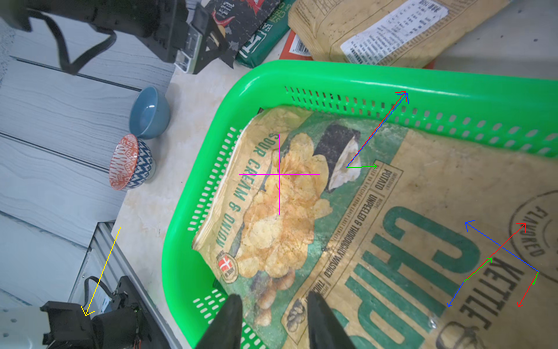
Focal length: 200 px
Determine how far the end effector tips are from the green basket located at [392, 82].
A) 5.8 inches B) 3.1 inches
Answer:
A
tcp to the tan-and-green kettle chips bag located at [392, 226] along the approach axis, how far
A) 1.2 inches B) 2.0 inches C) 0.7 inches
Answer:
B
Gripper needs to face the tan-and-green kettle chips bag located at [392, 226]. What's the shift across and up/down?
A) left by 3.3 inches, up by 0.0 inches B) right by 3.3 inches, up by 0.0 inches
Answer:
B
